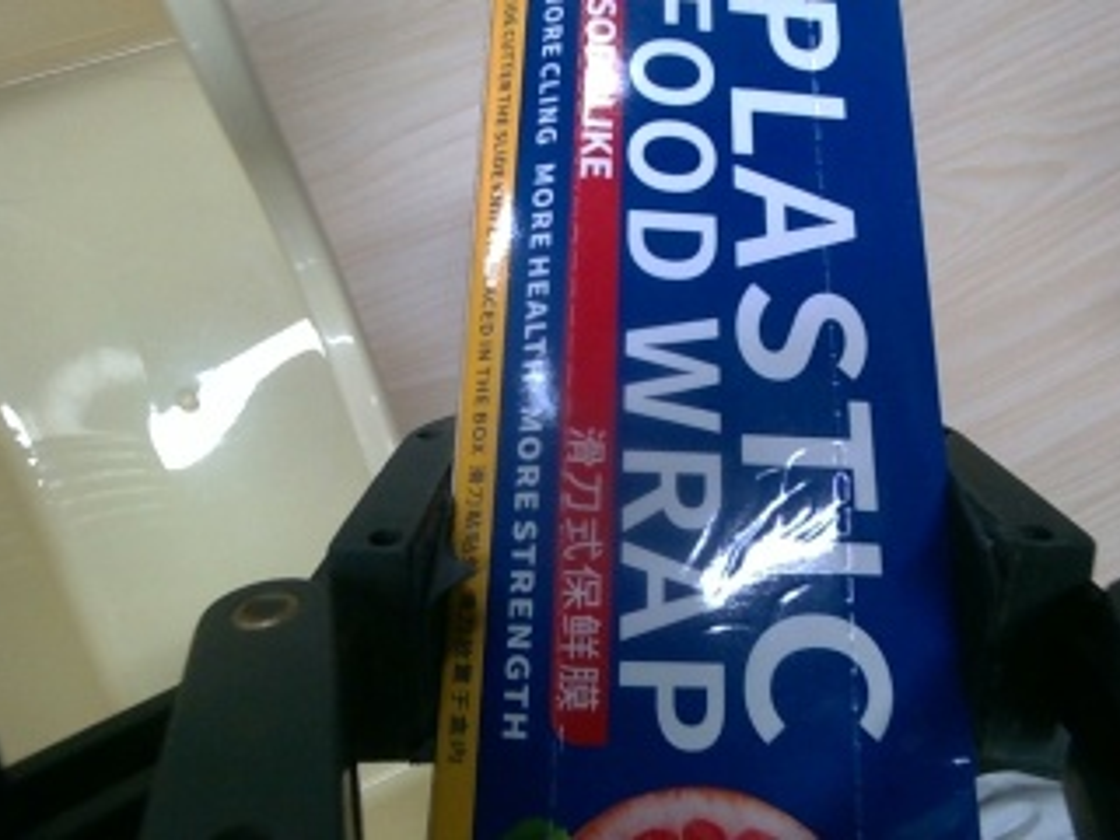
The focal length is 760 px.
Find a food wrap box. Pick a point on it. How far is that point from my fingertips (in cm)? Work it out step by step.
Where the fingertips would meet: pixel (667, 470), depth ~ 11.4 cm
Food wrap box: pixel (701, 670), depth ~ 7.8 cm
Ahead = object depth - fingertip depth = 7.8 - 11.4 = -3.6 cm
Right of the fingertips ~ 0.1 cm
Down from the fingertips ~ 1.8 cm
Straight-line distance = sqrt(ahead**2 + right**2 + down**2) = sqrt((-3.6)**2 + 0.1**2 + 1.8**2) = 4.0 cm
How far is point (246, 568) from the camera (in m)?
0.323
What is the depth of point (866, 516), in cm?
8.4
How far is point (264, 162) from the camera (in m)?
0.170
